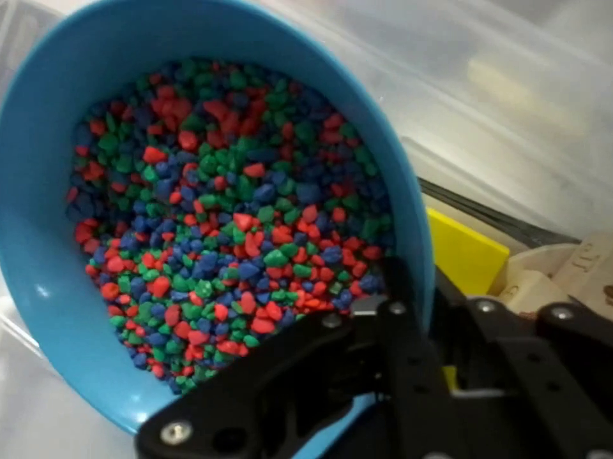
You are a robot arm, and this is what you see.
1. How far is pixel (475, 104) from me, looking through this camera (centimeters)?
22.3
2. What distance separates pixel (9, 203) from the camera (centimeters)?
17.9
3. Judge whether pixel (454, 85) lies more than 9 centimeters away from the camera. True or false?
true
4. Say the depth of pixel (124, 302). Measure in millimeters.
196
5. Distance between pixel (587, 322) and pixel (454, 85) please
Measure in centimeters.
14.5
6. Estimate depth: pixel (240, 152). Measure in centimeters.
17.2
